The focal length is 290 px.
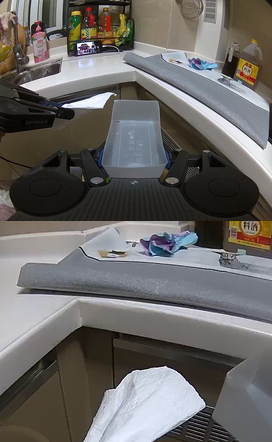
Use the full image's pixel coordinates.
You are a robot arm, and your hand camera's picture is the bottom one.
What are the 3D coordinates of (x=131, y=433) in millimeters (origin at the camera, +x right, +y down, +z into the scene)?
(-2, 56, 153)

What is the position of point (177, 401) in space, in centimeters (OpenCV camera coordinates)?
(2.5, 4.1, 17.1)

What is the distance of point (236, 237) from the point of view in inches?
28.10

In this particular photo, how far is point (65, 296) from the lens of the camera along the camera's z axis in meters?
0.38

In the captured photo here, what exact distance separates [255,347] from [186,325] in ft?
0.28

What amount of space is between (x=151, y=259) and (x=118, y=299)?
8.24 inches

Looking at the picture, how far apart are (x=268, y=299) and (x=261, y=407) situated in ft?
0.75

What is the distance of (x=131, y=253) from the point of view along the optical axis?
0.61m

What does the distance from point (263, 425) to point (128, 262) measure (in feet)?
1.35

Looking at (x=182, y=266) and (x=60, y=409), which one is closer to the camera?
(x=60, y=409)

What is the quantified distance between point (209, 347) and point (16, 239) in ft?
1.75

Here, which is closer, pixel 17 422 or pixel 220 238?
pixel 17 422

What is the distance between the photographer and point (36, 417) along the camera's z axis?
0.33 metres

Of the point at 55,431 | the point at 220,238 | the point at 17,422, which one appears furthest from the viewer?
the point at 220,238

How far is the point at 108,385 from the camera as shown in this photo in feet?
1.48

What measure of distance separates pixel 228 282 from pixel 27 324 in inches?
11.49

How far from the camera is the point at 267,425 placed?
16.5 cm

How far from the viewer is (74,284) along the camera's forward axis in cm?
38.0

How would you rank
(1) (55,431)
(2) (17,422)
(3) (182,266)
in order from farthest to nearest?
(3) (182,266)
(1) (55,431)
(2) (17,422)

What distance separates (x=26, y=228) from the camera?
2.036 ft

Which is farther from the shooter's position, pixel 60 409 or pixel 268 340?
pixel 60 409

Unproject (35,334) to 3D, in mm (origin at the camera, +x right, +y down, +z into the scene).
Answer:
(-107, 0, 300)

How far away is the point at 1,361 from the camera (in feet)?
0.83
